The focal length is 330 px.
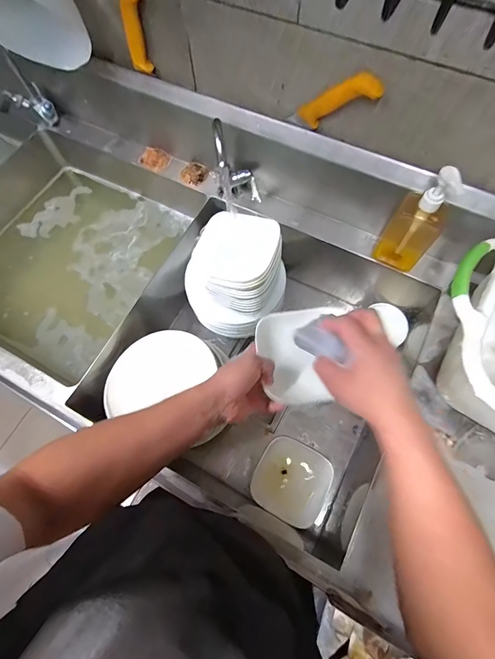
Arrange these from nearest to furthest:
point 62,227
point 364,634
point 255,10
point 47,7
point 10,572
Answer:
point 10,572
point 255,10
point 47,7
point 364,634
point 62,227

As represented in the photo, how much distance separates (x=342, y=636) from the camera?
29.74 inches

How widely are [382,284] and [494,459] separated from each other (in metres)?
0.399

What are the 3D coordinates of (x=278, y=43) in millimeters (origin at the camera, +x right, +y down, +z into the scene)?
(49, -450, 522)

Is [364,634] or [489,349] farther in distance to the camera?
[364,634]

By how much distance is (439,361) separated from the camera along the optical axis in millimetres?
592

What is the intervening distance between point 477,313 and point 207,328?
56.0 centimetres

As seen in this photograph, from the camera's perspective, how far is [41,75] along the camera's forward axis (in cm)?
81.0

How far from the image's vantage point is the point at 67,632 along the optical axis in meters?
0.177

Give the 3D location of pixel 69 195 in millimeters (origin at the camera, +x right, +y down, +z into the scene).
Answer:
(-506, -382, 943)

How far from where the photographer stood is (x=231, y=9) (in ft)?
1.719

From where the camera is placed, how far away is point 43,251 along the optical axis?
2.965 ft

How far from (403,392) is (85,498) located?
1.178 ft

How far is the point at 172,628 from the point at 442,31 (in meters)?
0.665

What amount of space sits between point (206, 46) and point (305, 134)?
0.234 metres

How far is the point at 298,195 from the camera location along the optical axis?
2.628ft

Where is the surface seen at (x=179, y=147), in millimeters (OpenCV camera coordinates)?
(-165, -440, 803)

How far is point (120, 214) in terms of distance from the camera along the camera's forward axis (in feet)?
3.040

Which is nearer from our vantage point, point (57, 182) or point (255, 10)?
point (255, 10)

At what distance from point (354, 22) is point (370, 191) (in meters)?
0.288

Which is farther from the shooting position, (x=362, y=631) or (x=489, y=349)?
(x=362, y=631)

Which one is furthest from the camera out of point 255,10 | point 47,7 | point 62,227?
point 62,227

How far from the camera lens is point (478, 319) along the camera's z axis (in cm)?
44.4
